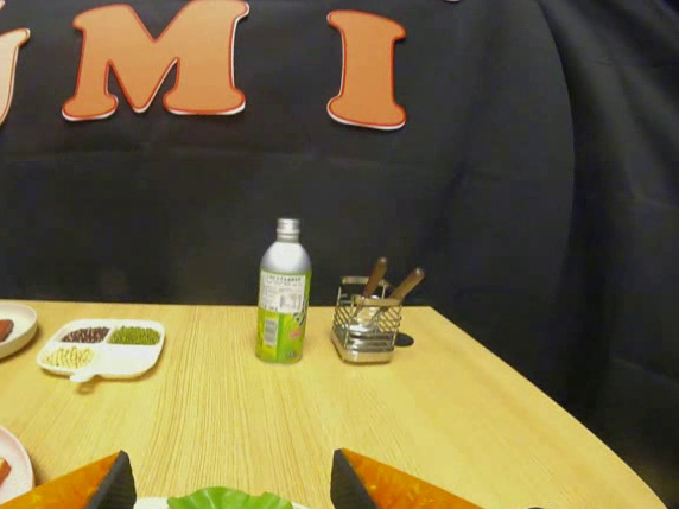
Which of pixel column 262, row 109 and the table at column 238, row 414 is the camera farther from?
Pixel column 262, row 109.
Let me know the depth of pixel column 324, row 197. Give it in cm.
75 cm.
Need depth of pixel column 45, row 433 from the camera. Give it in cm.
25 cm.
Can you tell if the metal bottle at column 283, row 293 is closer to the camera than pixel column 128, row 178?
Yes.
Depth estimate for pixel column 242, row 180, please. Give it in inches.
28 in.
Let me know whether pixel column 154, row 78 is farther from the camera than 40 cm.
Yes.
